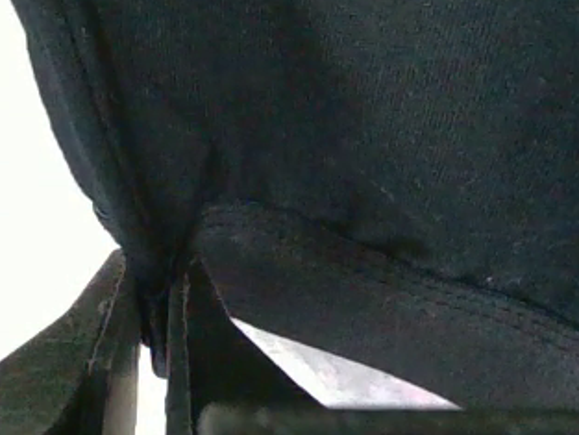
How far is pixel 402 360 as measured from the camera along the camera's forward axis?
0.544ft

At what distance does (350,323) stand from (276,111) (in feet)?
0.154

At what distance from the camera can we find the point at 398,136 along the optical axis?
137 millimetres

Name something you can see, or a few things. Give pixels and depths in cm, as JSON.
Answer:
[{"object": "underwear", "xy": [535, 10], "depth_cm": 11.9}]

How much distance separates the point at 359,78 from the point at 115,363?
0.215 feet

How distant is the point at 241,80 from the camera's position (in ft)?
0.459

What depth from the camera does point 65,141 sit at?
0.150m

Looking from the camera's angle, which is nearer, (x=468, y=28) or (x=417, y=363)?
(x=468, y=28)

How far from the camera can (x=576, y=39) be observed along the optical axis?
120mm

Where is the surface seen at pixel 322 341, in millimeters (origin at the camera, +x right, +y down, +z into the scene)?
(6, 25, 167)

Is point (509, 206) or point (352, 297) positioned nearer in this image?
point (509, 206)

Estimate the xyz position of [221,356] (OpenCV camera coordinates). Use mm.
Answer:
(-8, 16, 95)

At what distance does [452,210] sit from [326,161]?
0.023 metres

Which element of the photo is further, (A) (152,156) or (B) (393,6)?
(A) (152,156)

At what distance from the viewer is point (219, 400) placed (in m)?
0.081

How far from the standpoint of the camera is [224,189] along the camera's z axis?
0.508ft

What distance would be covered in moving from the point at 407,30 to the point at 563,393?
0.248ft

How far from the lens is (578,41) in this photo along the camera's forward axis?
120 millimetres
